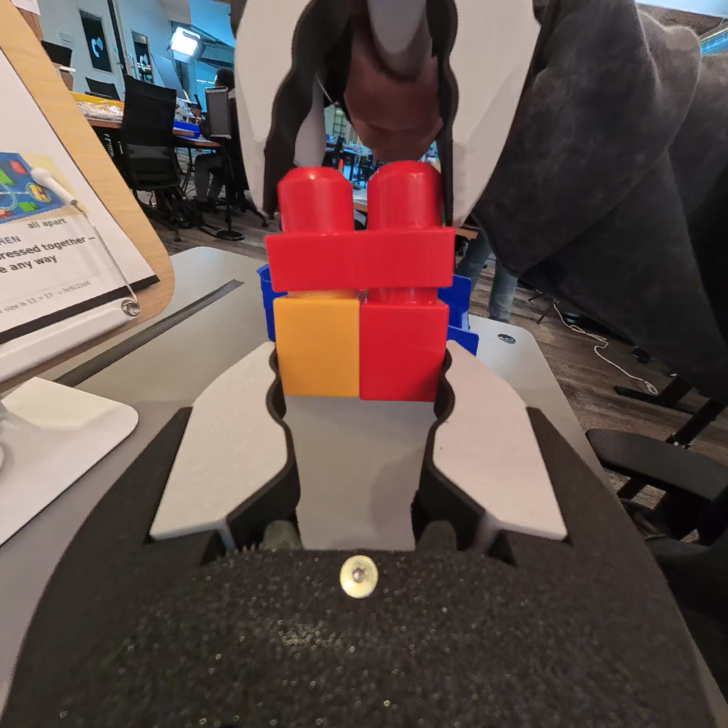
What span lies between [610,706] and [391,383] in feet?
0.294

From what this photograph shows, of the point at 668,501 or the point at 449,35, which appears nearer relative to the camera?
the point at 449,35

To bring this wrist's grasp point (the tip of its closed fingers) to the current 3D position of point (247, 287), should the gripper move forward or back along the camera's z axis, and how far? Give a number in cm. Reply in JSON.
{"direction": "forward", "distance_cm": 42.6}

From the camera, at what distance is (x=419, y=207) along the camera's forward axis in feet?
0.323

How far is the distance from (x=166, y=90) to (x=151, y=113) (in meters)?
0.193

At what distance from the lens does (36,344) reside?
16.2 cm

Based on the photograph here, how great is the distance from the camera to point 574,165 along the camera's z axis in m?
0.182

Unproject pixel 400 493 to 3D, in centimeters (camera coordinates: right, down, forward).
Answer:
(3.4, 12.0, 28.3)

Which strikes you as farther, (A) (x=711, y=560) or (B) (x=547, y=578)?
(A) (x=711, y=560)

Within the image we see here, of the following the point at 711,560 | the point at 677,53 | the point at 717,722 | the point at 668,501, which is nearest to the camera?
the point at 677,53

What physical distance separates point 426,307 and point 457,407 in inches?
1.48

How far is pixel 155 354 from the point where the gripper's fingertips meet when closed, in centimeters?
34.5

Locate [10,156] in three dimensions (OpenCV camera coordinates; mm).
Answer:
(-209, -123, 181)

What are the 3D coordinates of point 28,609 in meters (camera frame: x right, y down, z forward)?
(-0.195, 0.143, 0.177)

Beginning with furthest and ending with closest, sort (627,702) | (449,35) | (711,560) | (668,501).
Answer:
(668,501) > (711,560) > (449,35) > (627,702)

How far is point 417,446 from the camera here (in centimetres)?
33.3

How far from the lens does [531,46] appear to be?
0.087 m

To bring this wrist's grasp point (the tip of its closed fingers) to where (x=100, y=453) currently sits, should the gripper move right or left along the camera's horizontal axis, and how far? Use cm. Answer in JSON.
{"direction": "left", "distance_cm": 22.1}

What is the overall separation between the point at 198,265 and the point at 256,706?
27.38 inches

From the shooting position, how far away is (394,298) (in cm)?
10.8

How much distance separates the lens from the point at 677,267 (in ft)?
0.654

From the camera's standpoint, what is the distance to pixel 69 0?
4.529 meters

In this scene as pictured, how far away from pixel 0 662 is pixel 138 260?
0.819 ft

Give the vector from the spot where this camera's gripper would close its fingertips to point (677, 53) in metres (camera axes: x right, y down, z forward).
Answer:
(0.169, -0.157, 0.021)

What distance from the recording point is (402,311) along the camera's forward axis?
0.352 feet

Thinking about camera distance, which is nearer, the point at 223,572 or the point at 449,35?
the point at 223,572

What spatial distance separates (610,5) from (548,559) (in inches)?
9.87
